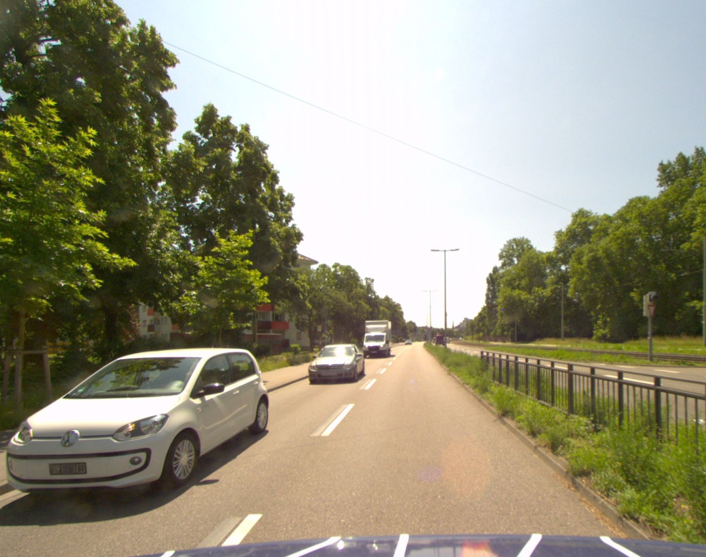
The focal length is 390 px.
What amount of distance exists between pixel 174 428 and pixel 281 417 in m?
4.60

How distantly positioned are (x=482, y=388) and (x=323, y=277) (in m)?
43.3

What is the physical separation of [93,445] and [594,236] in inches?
2790

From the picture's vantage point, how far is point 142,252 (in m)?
16.5

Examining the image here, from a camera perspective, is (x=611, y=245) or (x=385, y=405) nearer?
(x=385, y=405)

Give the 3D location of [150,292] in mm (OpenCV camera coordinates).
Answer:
(-7707, 675, 16470)

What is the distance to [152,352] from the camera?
18.2 m

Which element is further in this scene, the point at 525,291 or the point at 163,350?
the point at 525,291

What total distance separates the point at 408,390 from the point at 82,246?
8.93 m

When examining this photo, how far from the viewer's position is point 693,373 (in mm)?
13722

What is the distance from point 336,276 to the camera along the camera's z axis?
5497cm

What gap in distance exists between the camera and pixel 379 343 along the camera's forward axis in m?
32.7

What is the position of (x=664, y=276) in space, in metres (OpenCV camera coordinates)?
(38.45, -0.45, 44.30)

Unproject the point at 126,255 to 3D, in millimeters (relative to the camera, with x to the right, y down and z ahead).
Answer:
(-7961, -674, 15542)

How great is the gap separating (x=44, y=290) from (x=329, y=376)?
8.04 meters

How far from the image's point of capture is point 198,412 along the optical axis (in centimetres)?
483

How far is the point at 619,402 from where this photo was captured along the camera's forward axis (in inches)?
168

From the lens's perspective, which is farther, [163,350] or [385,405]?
[163,350]

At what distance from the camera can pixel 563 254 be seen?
244 ft

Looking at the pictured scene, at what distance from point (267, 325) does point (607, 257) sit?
166 feet

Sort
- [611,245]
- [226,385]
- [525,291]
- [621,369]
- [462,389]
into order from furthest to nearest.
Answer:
[525,291] → [611,245] → [621,369] → [462,389] → [226,385]

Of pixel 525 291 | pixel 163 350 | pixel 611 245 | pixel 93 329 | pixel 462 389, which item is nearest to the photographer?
pixel 462 389

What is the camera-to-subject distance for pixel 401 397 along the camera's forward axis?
10.4 metres
